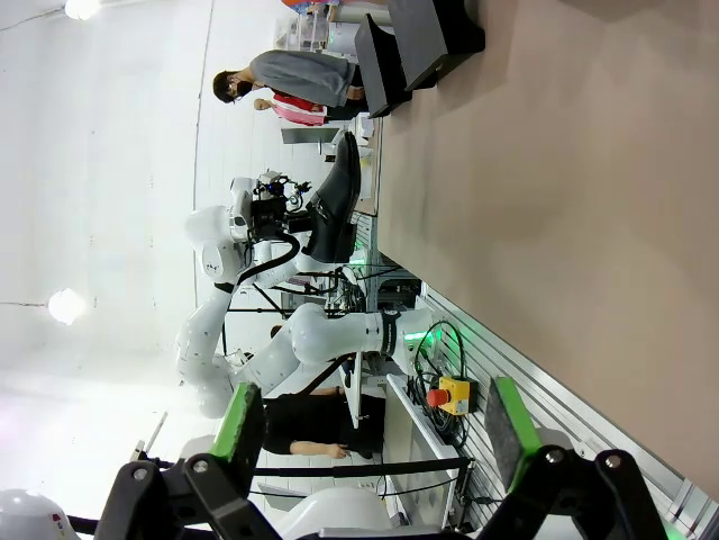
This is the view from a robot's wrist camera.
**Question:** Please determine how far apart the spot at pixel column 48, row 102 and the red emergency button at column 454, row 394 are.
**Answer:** About 5.28 m

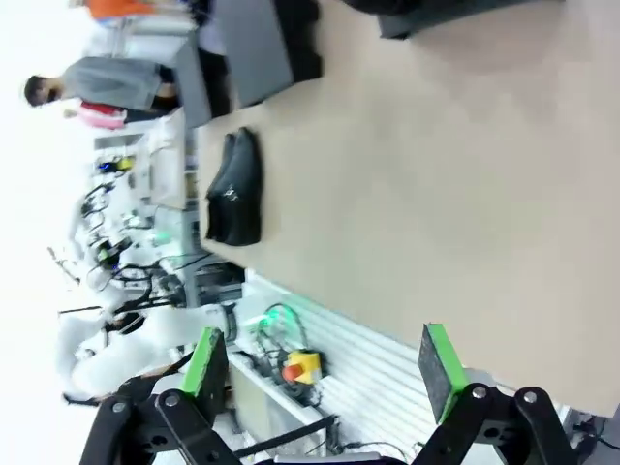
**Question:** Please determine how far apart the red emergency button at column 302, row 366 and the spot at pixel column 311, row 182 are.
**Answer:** About 0.49 m

